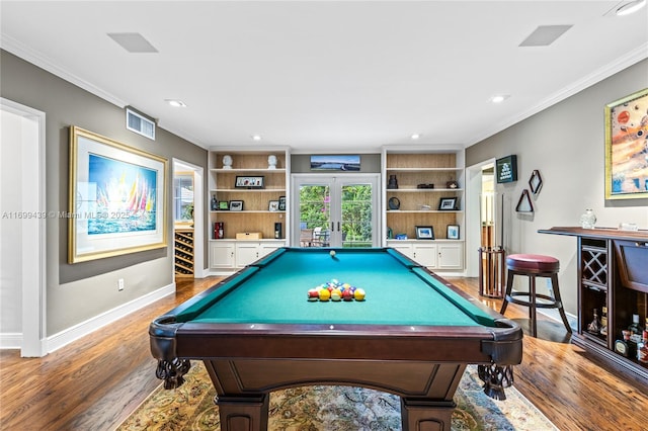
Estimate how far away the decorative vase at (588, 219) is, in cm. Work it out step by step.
Endpoints: (588, 208), (588, 228)
True size: about 17.5 cm
Size in the image = 228 - 208 = 20 px
Focal length: about 300 px
Distance from the camera = focal length * true size / size in the image = 300 * 17.5 / 20 = 262.5 cm
